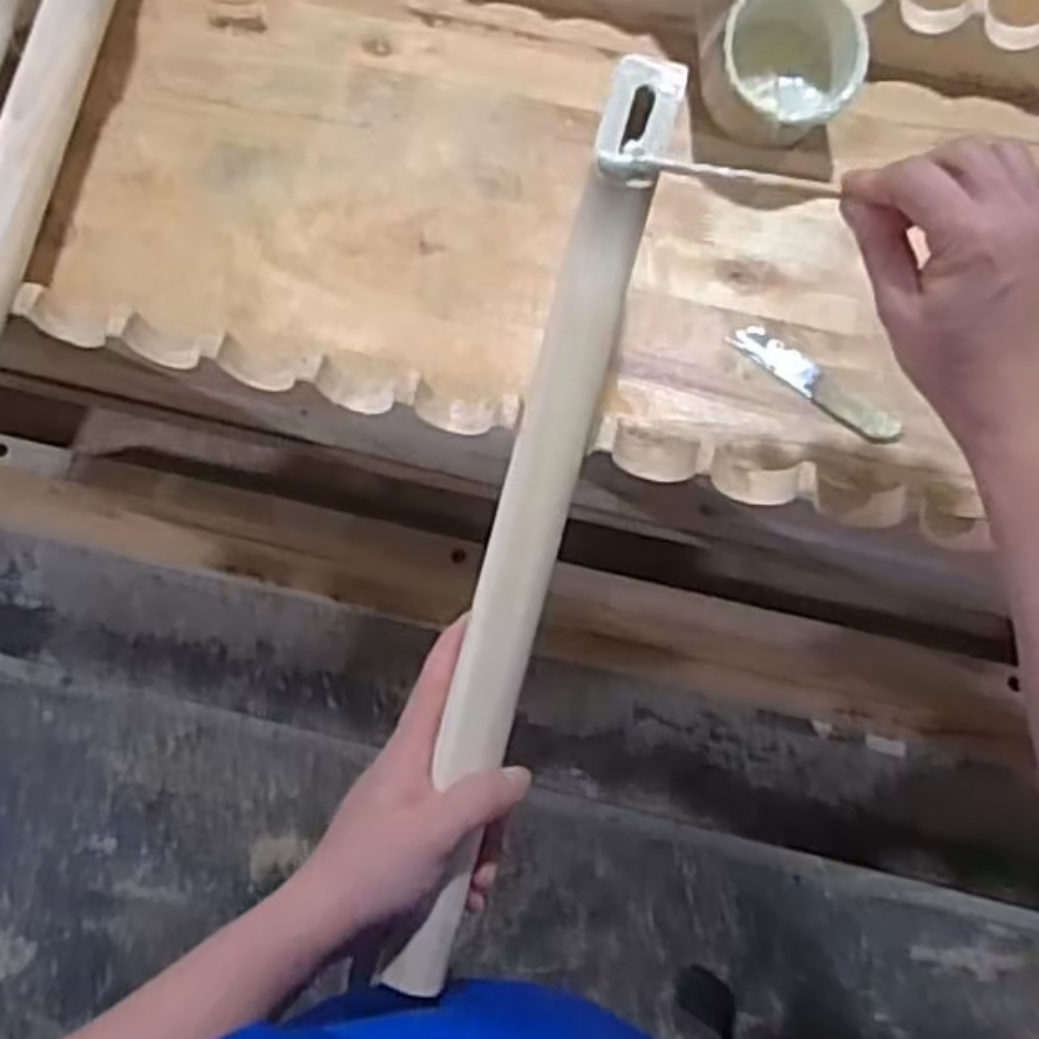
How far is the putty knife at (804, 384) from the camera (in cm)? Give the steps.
Edges: (735, 329), (898, 440)
Actual size across the line of sight ≈ 10.7 cm
Size in pixels = √((898 − 735)² + (440 − 329)²) = 197 px
Focal length ≈ 1080 px
Distance from the camera = focal length × actual size ÷ size in pixels = 1080 × 10.7 ÷ 197 = 58.7 cm
